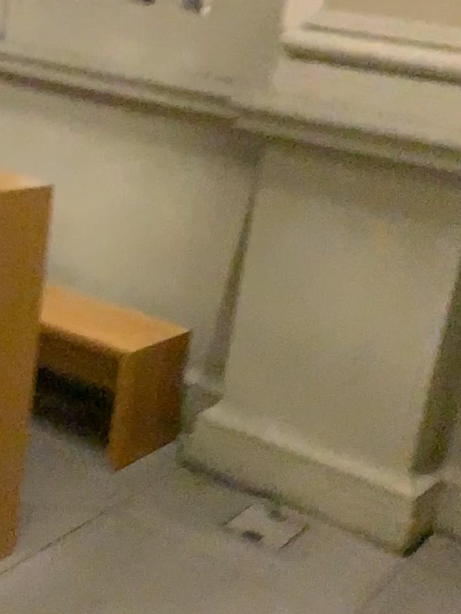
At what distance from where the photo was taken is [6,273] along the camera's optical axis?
8.27 ft

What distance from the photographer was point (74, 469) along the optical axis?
3.50 meters

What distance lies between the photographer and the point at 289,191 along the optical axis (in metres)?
3.33

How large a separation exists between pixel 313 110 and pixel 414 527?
4.48ft

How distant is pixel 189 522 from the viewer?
3290 mm

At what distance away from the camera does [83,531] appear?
3.10 meters

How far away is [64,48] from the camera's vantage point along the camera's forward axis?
413 centimetres

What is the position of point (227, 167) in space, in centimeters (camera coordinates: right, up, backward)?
(-1, 50, -369)

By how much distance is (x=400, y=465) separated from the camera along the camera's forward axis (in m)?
3.29

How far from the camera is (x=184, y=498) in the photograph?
346cm

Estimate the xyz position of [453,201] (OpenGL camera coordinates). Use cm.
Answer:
(67, 32, -316)

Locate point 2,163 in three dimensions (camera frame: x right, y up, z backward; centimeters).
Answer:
(-95, 60, -421)

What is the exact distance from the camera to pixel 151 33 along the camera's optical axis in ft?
13.1

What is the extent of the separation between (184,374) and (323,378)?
625 mm
